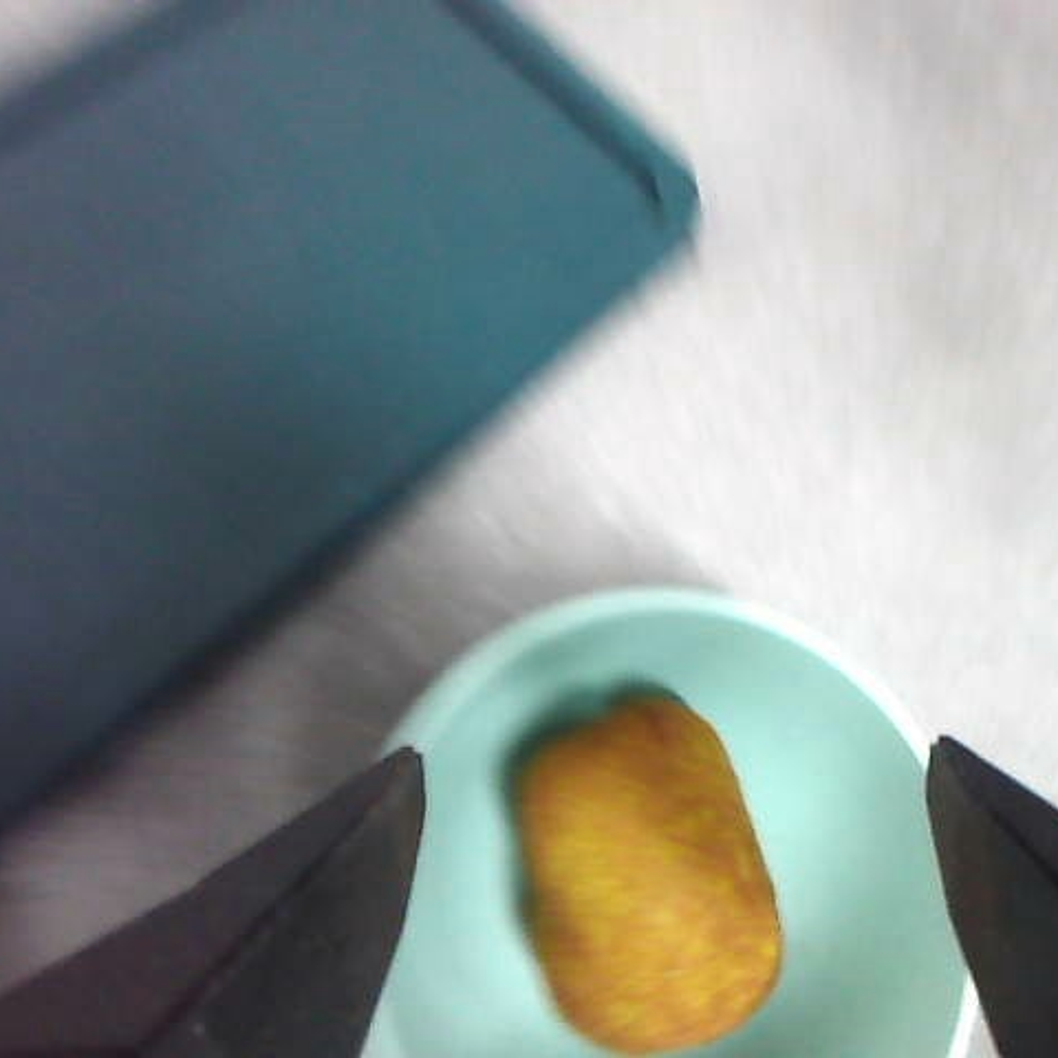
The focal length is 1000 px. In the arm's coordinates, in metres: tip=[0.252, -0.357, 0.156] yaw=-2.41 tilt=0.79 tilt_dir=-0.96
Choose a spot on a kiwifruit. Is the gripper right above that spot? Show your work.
Kiwifruit: pixel (646, 871)
Where the gripper would land: (634, 854)
Error right in the image ≈ 0.002 m
Error up in the image ≈ -0.003 m
Image right, in the arm's axes = (cos(yaw), sin(yaw)) = (cos(-2.41), sin(-2.41)) = (-0.744, -0.668)
Image up, in the arm's axes = (-sin(yaw), cos(yaw)) = (0.668, -0.744)
Move = error right * image right + error up * image up = 0.002 * (-0.744, -0.668) + (-0.003) * (0.668, -0.744) = (-0.003, 0.001) m
Goal = tip + move = (0.252, -0.357) + (-0.003, 0.001) = (0.249, -0.356) m
Length of the move = sqrt((-0.003)^2 + 0.001^2) = 0.003 m
Lined up (within 0.02 m)? 0.003 < 0.02, so yes
